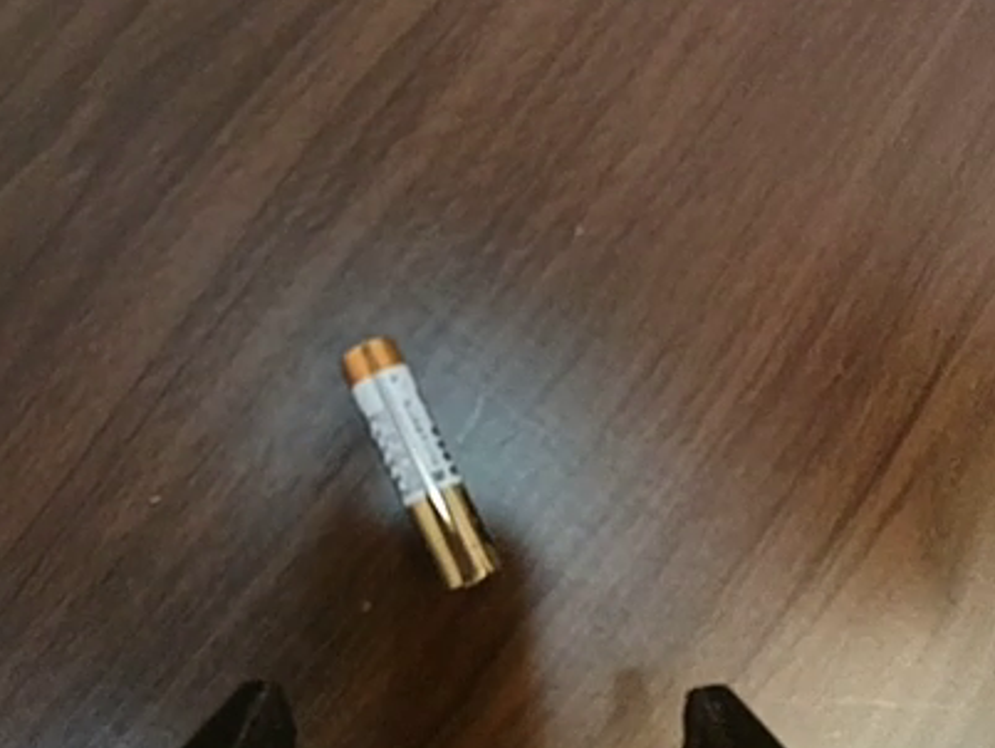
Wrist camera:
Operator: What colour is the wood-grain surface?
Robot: The wood-grain surface is brown.
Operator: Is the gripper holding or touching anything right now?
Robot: No, the gripper's fingers are apart and don't appear to be holding or touching anything.
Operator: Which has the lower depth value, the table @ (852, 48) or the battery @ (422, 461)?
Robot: The battery
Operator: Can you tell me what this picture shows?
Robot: A single battery with a white label and gold and copper-coloured ends lies on a dark brown wood-grain surface, with two black gripper tips visible at the bottom edge.
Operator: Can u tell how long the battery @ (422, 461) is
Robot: 43mm
